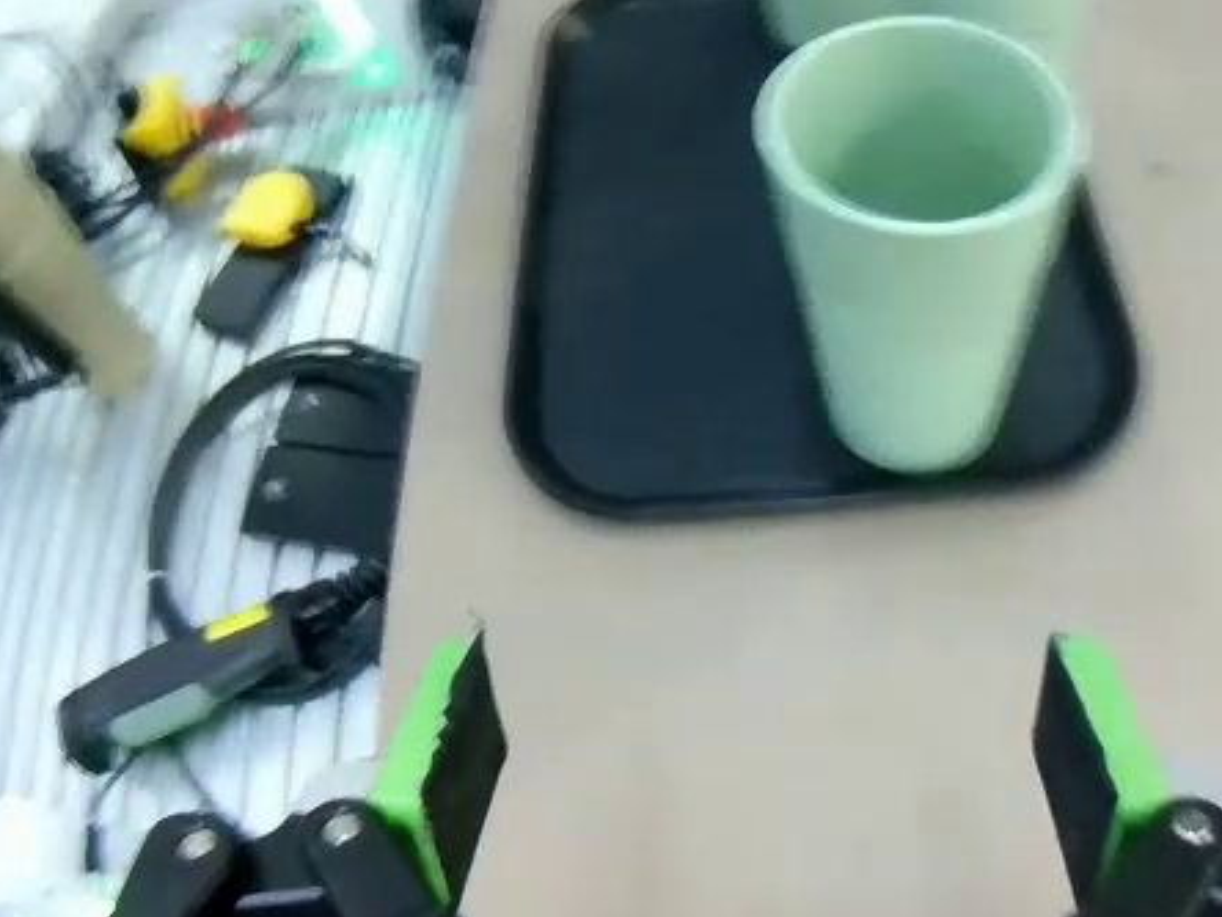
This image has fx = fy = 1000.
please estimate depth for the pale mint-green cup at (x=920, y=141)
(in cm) 32.4
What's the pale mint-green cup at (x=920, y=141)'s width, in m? 0.085
